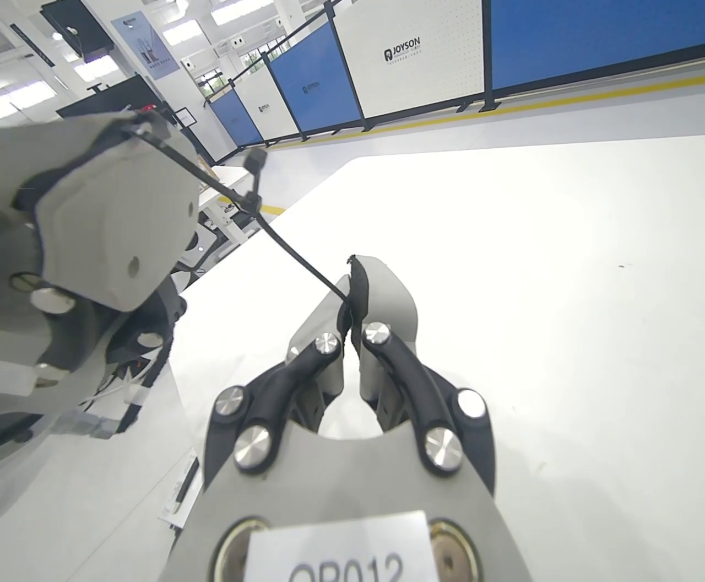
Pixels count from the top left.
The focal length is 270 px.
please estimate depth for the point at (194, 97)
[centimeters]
About 402.3 centimeters from the camera.
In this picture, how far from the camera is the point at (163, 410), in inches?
Somewhere near 44.0 inches.
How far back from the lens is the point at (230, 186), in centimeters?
About 123.6 centimeters.
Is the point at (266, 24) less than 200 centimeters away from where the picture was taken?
No.
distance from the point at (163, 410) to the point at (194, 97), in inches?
That's roughly 193.7 inches.
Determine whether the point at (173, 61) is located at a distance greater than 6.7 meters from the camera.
No.
